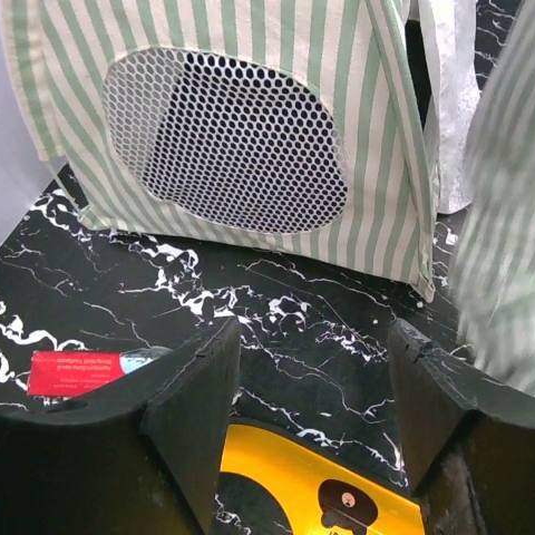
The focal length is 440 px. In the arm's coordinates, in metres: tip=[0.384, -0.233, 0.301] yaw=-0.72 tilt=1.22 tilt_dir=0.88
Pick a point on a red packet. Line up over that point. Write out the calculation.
Red packet: pixel (75, 372)
Going straight down, the gripper lands at: (333, 396)
Offset right in the image: about -0.233 m
Offset up in the image: about 0.014 m
Image right, in the arm's axes = (cos(yaw), sin(yaw)) = (cos(-0.72), sin(-0.72)) = (0.752, -0.659)
Image up, in the arm's axes = (-sin(yaw), cos(yaw)) = (0.659, 0.752)
Move = offset right * image right + offset up * image up = -0.233 * (0.752, -0.659) + 0.014 * (0.659, 0.752) = (-0.166, 0.164) m
Target = tip + move = (0.384, -0.233) + (-0.166, 0.164) = (0.218, -0.069) m
Distance to move = sqrt((-0.166)^2 + 0.164^2) = 0.233 m
Lined up before the move (within 0.02 m)? 0.233 >= 0.02, so no
